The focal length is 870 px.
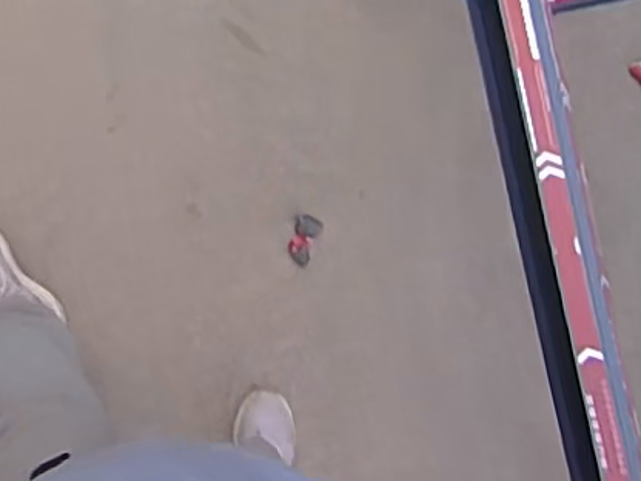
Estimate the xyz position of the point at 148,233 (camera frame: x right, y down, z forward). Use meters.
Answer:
(-0.298, -0.012, 1.497)

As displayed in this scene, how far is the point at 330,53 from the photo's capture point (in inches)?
60.48

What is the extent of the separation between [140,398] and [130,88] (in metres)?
0.53

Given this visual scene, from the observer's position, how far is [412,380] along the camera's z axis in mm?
1566

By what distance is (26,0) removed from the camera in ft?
4.76

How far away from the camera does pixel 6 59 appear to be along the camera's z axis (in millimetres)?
1453

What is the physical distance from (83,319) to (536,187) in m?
0.95

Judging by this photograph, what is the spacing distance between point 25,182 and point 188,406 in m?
0.47

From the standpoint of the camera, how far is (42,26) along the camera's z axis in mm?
1457

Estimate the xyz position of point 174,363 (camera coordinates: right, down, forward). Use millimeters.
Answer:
(-253, 212, 1499)

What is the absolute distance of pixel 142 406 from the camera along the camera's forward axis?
4.897 feet

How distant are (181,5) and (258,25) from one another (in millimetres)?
135

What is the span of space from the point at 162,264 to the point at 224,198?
15.7 centimetres

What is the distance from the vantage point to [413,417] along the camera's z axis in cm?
155.8

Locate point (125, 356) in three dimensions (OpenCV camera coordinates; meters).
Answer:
(-0.336, 0.201, 1.489)

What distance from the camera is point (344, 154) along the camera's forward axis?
1.55 meters

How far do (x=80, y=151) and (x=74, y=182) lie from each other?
54mm

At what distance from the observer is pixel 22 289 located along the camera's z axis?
134.0 centimetres
